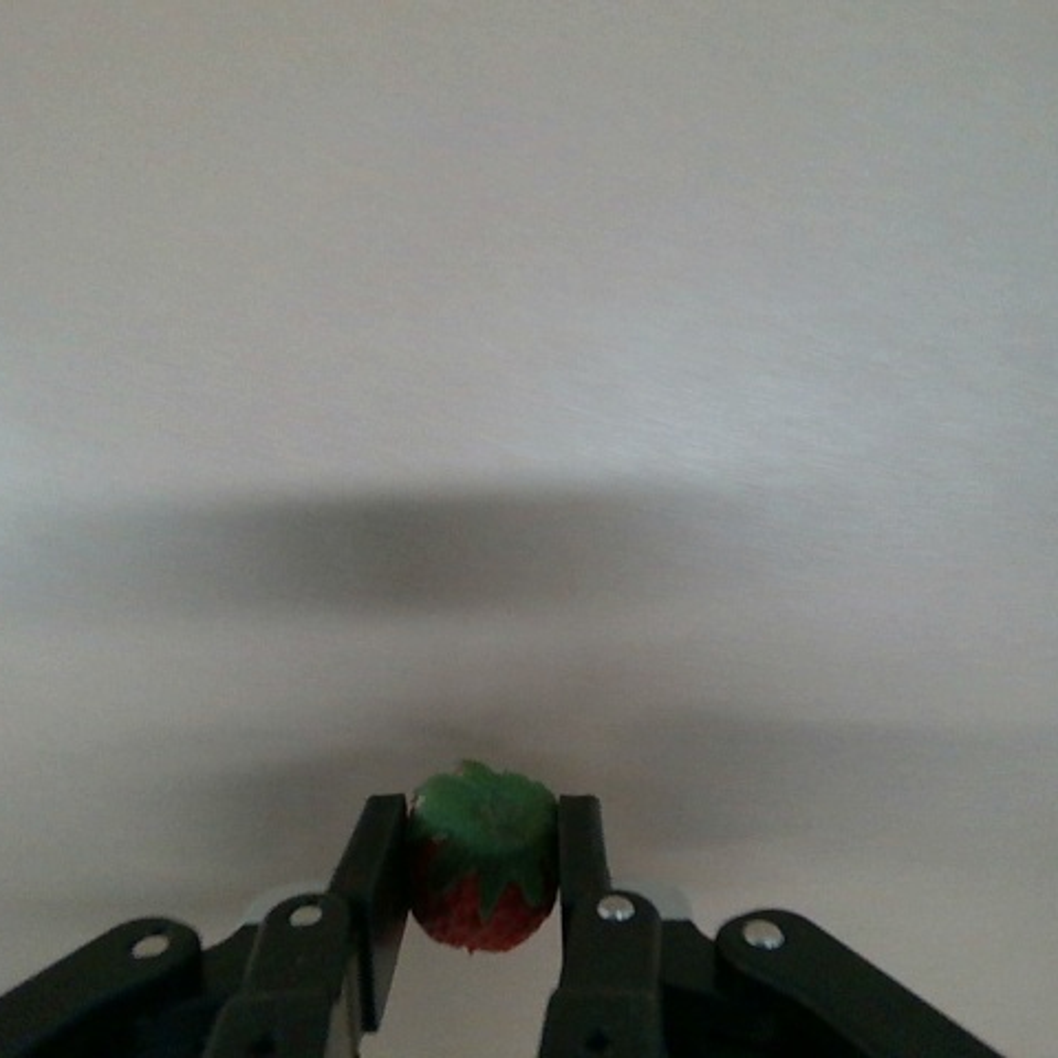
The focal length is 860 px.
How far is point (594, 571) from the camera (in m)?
0.206
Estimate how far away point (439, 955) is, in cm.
21.5
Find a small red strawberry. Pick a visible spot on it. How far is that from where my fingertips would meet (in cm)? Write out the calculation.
Where the fingertips would meet: at (482, 843), depth ≈ 16.4 cm
Small red strawberry: at (481, 836), depth ≈ 14.7 cm
Ahead = object depth - fingertip depth = 14.7 - 16.4 = -1.7 cm
Right of the fingertips ≈ 0.1 cm
Down from the fingertips ≈ -0.7 cm
Distance = sqrt(ahead^2 + right^2 + down^2) = sqrt((-1.7)^2 + 0.1^2 + (-0.7)^2) = 1.8 cm
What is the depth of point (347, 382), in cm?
20.7
